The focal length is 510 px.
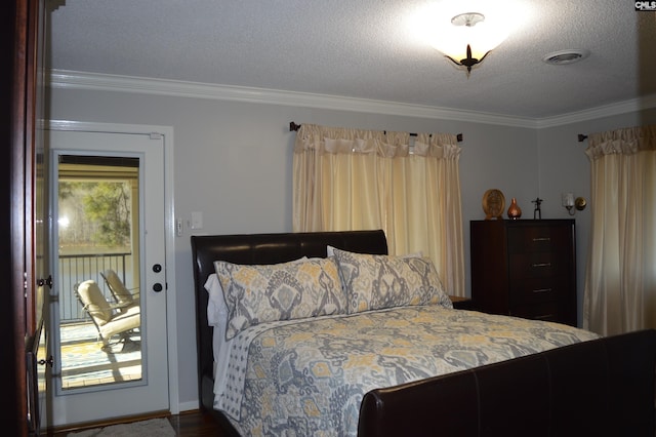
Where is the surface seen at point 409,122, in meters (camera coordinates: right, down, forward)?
(0.76, -0.89, 4.73)

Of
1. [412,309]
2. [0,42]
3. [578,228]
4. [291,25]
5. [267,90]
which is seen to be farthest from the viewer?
[578,228]

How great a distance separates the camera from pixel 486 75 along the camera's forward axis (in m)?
3.75

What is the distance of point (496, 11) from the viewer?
8.48 feet

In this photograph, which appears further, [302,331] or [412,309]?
[412,309]

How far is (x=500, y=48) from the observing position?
125 inches

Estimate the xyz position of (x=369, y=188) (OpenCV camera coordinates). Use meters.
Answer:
(0.36, -0.26, 4.42)

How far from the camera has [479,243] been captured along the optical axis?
4898mm

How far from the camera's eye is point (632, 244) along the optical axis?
456 centimetres

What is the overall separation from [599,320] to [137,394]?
13.4 feet

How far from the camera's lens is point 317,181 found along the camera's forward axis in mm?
4145

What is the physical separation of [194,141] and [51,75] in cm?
101

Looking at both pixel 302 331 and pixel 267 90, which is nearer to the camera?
pixel 302 331

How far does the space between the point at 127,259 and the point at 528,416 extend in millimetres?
2818

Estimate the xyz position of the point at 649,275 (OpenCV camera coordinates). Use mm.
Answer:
(2847, 504, 4500)

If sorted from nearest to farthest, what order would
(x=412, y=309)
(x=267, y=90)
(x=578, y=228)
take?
(x=412, y=309), (x=267, y=90), (x=578, y=228)

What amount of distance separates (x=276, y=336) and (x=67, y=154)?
2010 mm

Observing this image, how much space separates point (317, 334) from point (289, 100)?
2179 mm

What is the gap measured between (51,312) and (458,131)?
151 inches

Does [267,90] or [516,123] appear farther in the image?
[516,123]

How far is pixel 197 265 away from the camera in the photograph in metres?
3.51

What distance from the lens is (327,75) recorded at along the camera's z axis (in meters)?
3.65

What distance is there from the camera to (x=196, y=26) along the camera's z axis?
2707 mm
